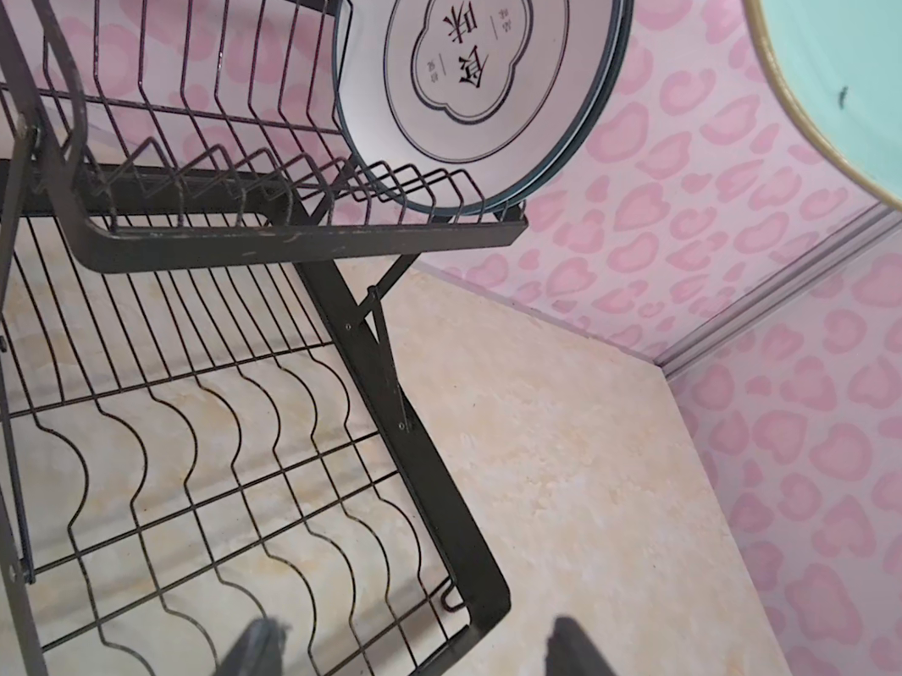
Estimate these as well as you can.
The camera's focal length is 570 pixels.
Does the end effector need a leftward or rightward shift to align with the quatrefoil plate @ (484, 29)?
Relative to the end effector, the quatrefoil plate @ (484, 29) falls on the right.
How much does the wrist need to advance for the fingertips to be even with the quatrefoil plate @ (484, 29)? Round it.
Projected onto the approach axis, the distance from the fingertips to the quatrefoil plate @ (484, 29) comes to 32 cm.
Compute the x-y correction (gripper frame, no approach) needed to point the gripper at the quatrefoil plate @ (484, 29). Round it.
To line the gripper up with the quatrefoil plate @ (484, 29) in its own frame, it should move 4 cm right and 8 cm up.
